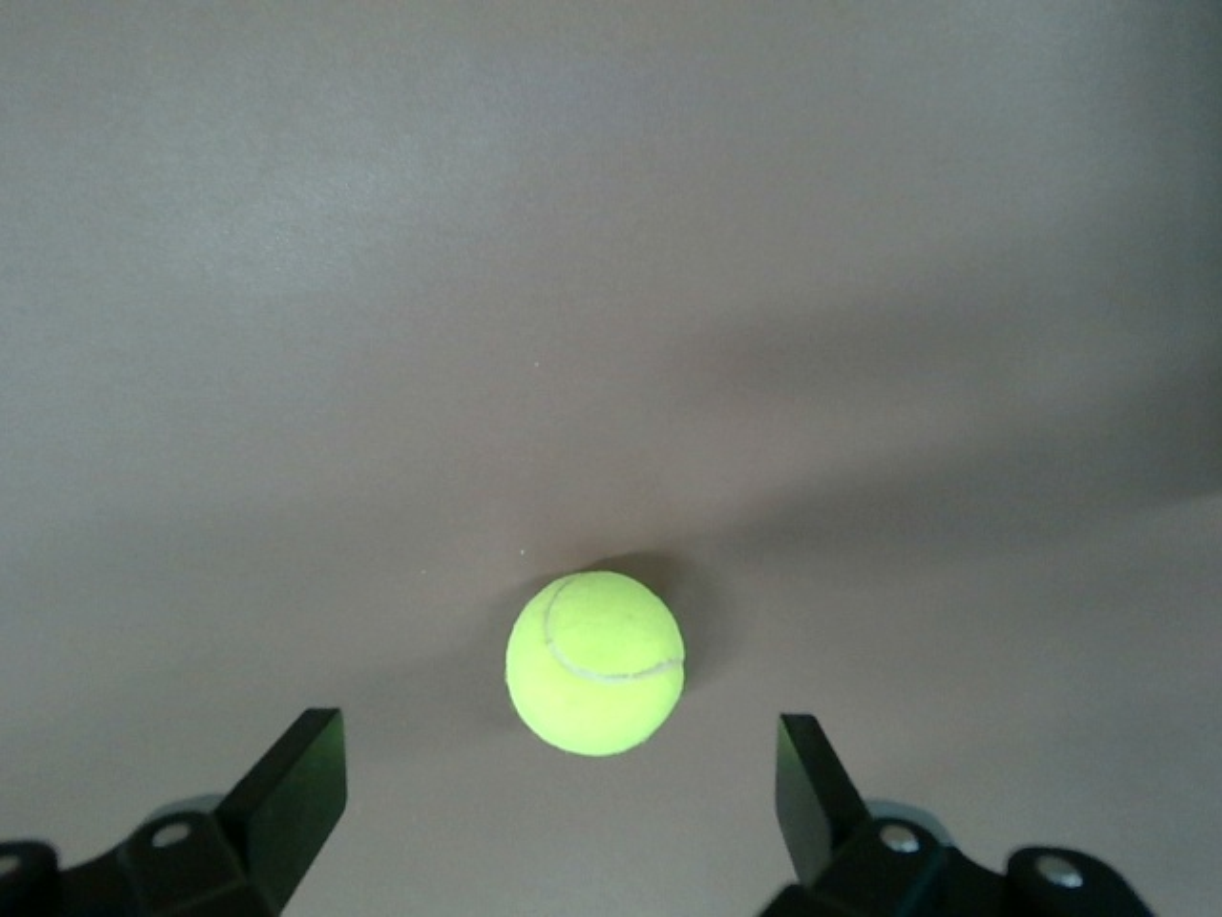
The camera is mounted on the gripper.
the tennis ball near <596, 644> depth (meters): 0.236
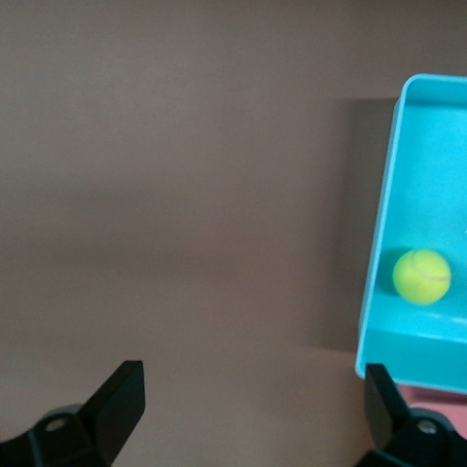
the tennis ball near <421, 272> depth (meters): 0.425
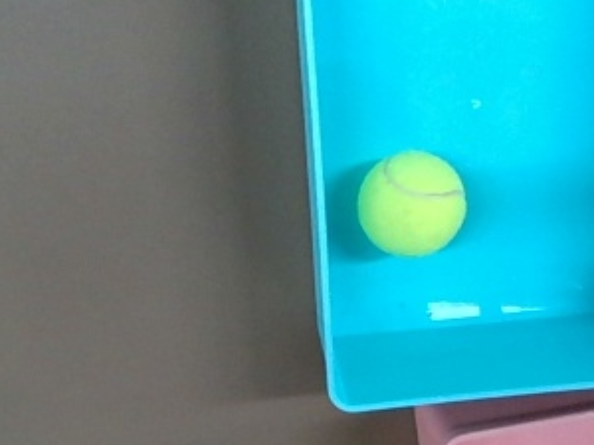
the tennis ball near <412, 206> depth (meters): 0.455
